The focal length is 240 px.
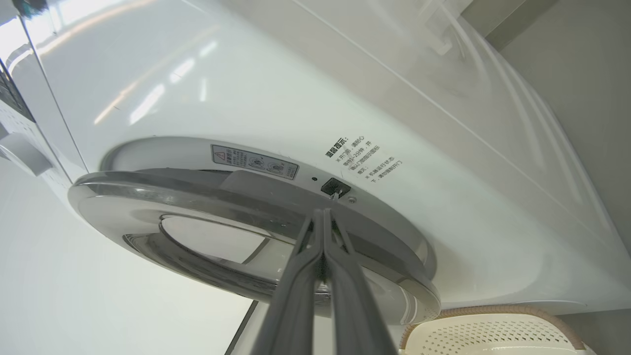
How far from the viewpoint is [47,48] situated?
0.15 metres
